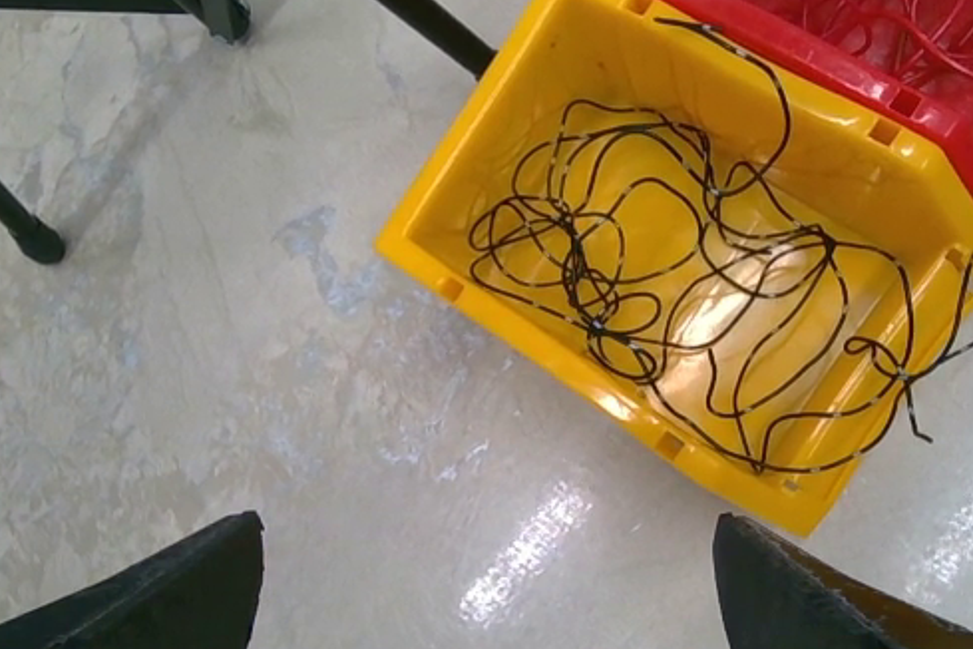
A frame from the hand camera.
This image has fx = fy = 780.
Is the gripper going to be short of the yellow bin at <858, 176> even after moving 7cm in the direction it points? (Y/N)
Y.
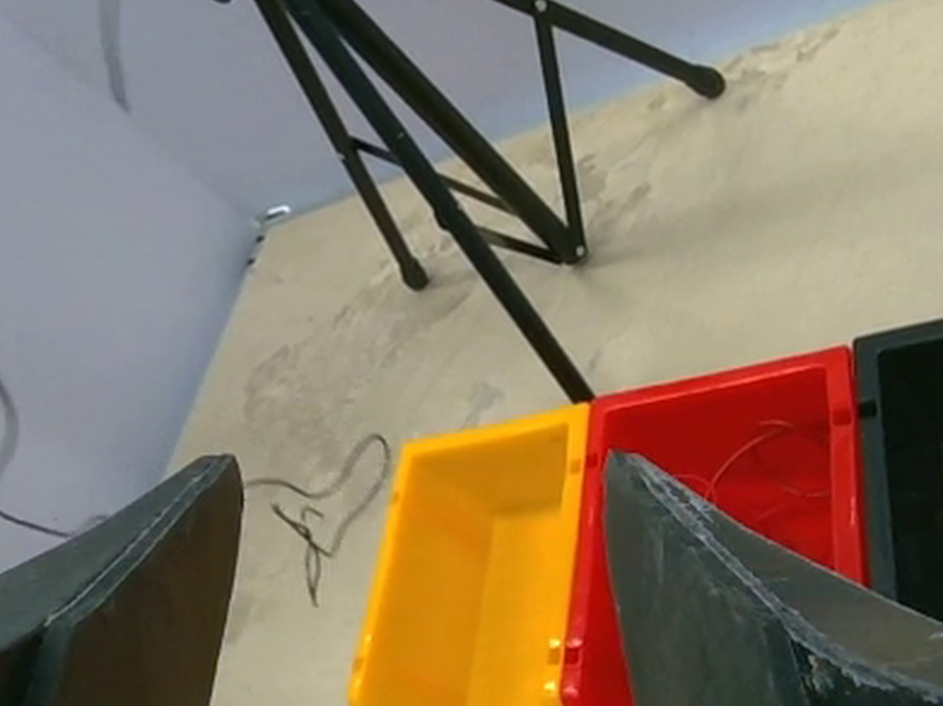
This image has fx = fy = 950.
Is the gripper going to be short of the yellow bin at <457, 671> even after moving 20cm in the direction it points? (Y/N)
N.
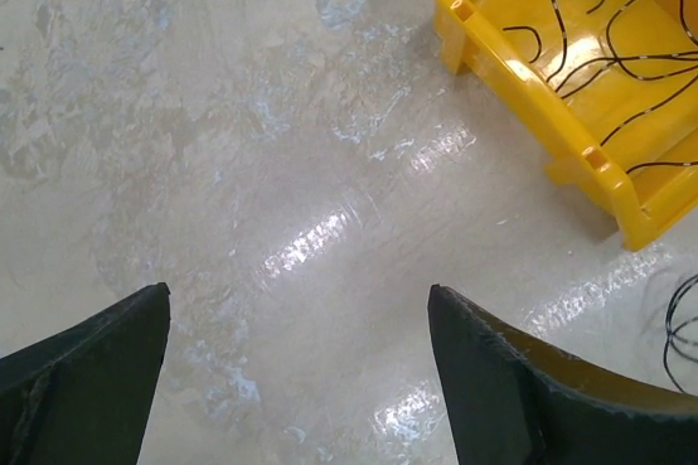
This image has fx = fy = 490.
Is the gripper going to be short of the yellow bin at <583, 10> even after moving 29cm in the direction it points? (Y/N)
N.
